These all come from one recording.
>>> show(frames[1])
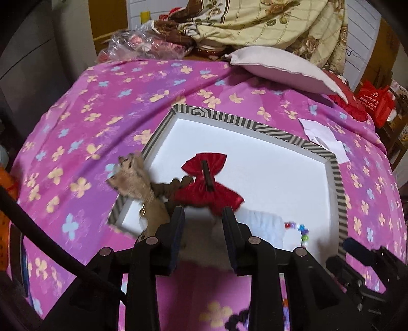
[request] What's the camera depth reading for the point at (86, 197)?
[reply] roughly 19.7 centimeters
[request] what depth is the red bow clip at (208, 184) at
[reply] roughly 18.8 centimeters
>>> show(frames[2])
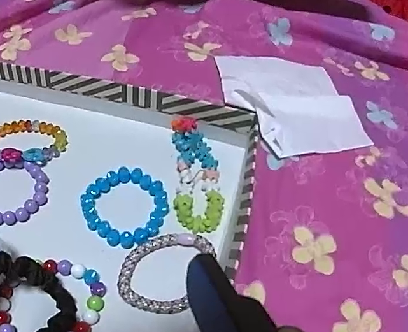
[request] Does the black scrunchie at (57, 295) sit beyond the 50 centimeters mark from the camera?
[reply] nope
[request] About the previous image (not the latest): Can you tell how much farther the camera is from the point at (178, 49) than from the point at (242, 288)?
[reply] roughly 39.4 centimeters
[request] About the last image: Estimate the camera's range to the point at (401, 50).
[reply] roughly 44.8 centimeters
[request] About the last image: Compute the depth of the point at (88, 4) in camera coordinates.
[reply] roughly 44.3 centimeters
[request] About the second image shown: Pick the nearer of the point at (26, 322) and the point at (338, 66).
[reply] the point at (26, 322)
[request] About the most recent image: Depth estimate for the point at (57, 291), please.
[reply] roughly 21.0 centimeters
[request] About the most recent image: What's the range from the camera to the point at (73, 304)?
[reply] roughly 20.6 centimeters
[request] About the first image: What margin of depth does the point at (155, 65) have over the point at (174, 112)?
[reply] roughly 19.7 centimeters
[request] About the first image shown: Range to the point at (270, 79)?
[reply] roughly 40.5 centimeters
